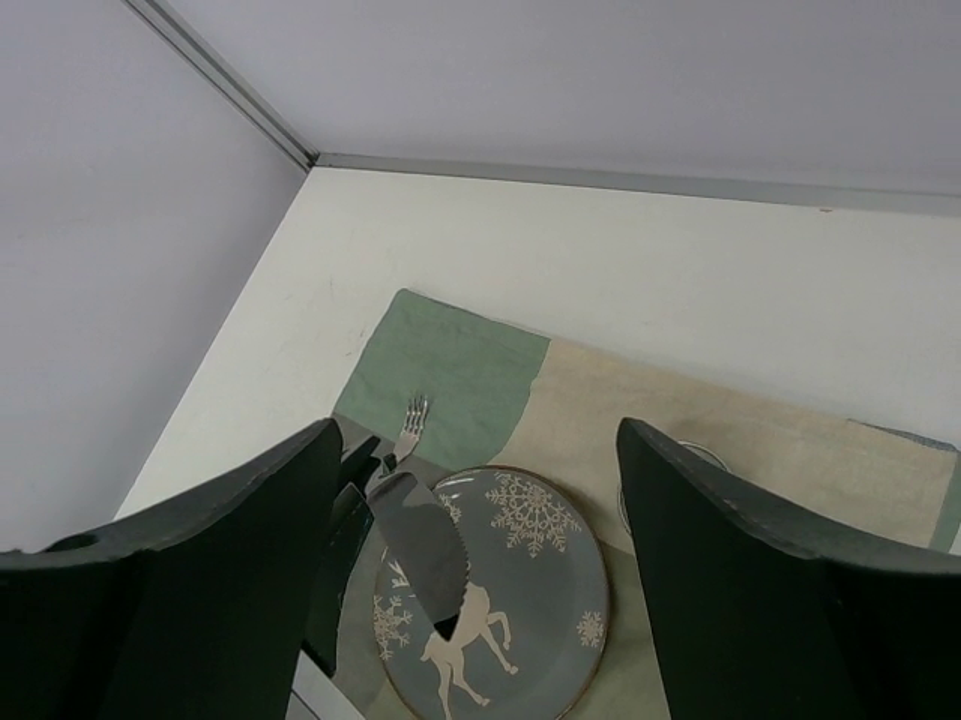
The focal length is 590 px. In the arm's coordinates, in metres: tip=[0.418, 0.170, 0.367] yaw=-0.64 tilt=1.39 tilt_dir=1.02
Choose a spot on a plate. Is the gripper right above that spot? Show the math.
Plate: pixel (521, 653)
Where the gripper would land: (689, 591)
Offset right in the picture ≈ -0.133 m
Offset up in the picture ≈ -0.037 m
Picture right, in the arm's axes = (cos(yaw), sin(yaw)) = (cos(-0.64), sin(-0.64)) = (0.802, -0.597)
Picture up, in the arm's axes = (-sin(yaw), cos(yaw)) = (0.597, 0.802)
Move = offset right × picture right + offset up × picture up = -0.133 × (0.802, -0.597) + (-0.037) × (0.597, 0.802) = (-0.129, 0.050) m
New position = tip + move = (0.418, 0.170) + (-0.129, 0.050) = (0.289, 0.220) m
Distance to move = √((-0.129)² + 0.050²) = 0.138 m
Lined up (within 0.02 m)? 0.138 ≥ 0.02, so no
